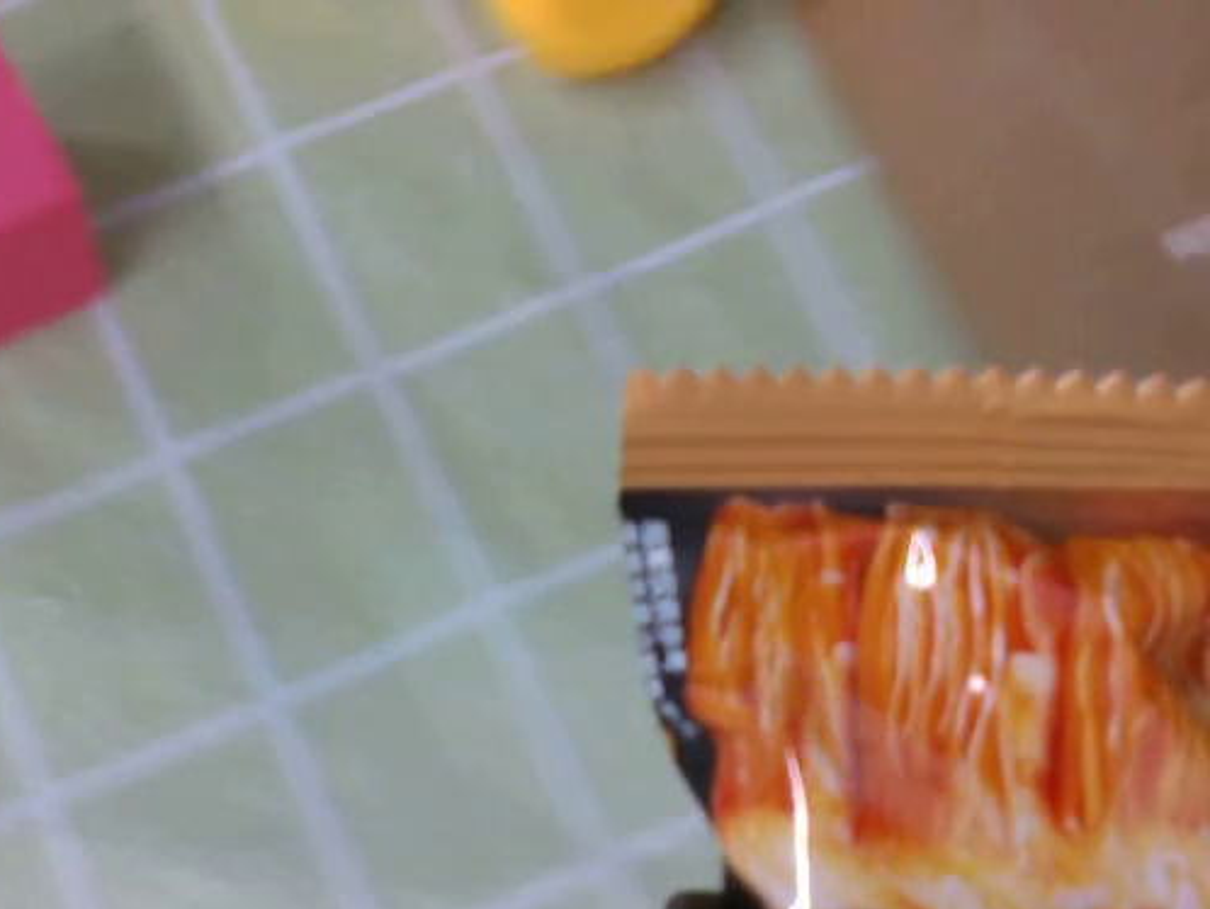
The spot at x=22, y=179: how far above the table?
3.3 cm
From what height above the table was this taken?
25.1 cm
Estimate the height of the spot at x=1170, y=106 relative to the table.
5.2 cm
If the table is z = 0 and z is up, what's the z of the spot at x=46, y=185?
3.3 cm
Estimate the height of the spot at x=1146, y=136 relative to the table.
4.7 cm
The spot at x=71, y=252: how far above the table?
1.8 cm
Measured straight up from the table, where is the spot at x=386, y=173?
0.0 cm
